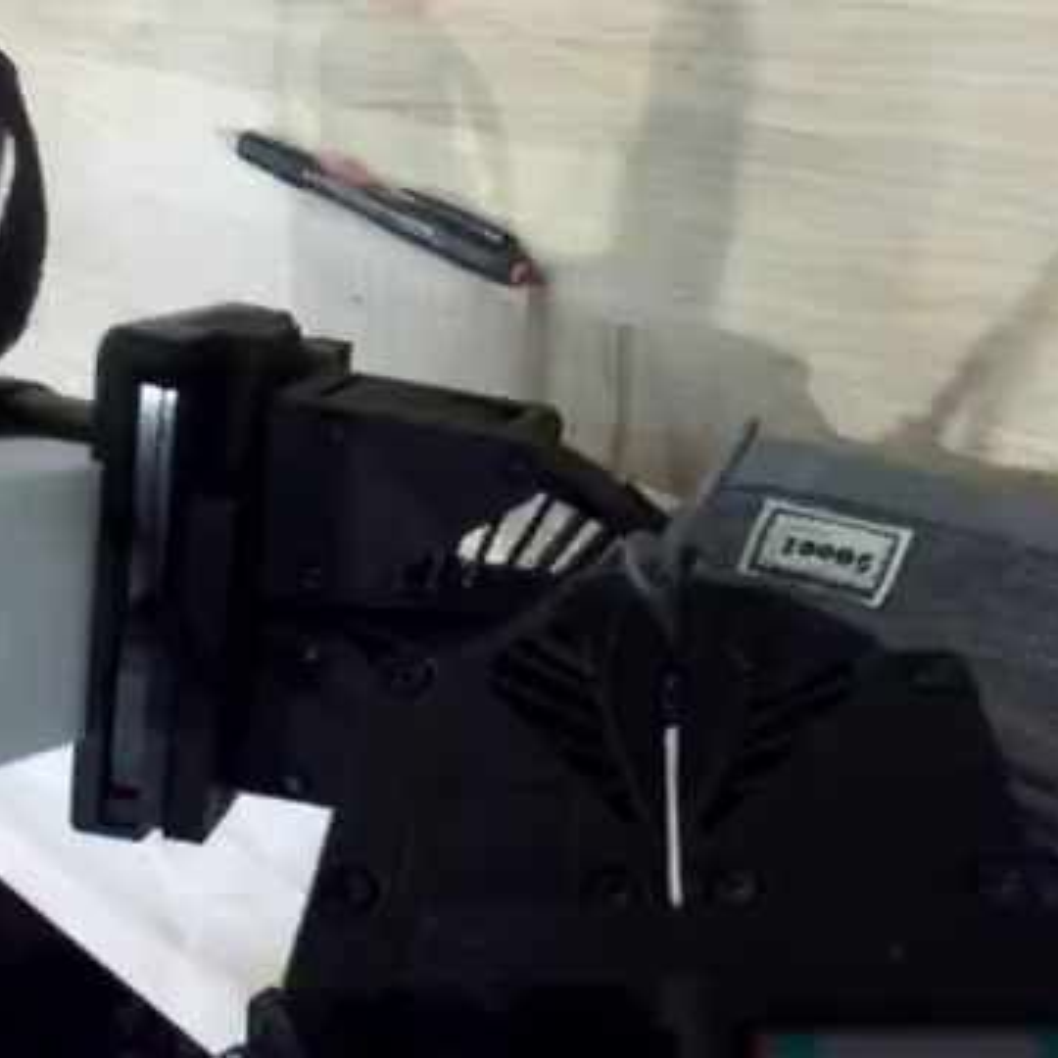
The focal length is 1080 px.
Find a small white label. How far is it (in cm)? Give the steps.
Position in the image: (836, 553)
Edges: (754, 530), (899, 570)
Apparent size = √((899 − 754)² + (570 − 530)²) = 150 px
Actual size ≈ 3.5 cm
Distance from the camera = focal length × actual size / apparent size = 1080 × 3.5 / 150 = 25.2 cm
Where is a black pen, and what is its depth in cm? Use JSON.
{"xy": [424, 218], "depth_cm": 33.4}
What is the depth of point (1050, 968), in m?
0.100
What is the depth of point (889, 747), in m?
0.133
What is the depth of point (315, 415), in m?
0.201
